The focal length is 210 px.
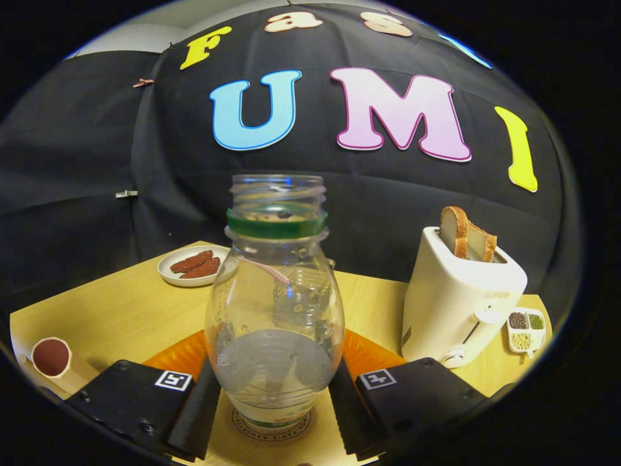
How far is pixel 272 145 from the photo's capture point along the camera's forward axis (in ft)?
1.671

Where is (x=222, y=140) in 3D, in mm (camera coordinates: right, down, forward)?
(-256, -331, 550)

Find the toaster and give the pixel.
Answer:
(457, 301)

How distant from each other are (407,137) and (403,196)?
15.9cm

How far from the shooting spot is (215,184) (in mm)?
615

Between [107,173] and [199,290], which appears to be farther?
[107,173]

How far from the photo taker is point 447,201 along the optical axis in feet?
1.358

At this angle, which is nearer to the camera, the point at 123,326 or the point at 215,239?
the point at 123,326

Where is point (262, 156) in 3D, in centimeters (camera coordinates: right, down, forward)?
(-12.1, -23.7, 52.8)

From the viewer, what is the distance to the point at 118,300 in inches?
11.24

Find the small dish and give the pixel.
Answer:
(526, 329)

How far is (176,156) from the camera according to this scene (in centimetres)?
64.5

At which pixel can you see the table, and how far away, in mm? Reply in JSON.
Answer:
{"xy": [117, 317], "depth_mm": 232}

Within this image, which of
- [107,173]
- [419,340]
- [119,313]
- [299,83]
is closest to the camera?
[419,340]

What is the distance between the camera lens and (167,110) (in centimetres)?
59.6

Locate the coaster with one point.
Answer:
(272,427)

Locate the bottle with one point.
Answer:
(274,304)

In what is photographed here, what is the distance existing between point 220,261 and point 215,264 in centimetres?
2.4

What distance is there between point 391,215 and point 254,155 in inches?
15.68

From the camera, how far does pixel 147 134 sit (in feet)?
2.129

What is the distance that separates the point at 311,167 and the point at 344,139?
0.378ft

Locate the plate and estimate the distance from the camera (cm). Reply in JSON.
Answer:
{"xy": [168, 272], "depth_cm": 41.1}

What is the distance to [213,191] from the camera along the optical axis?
0.626 meters
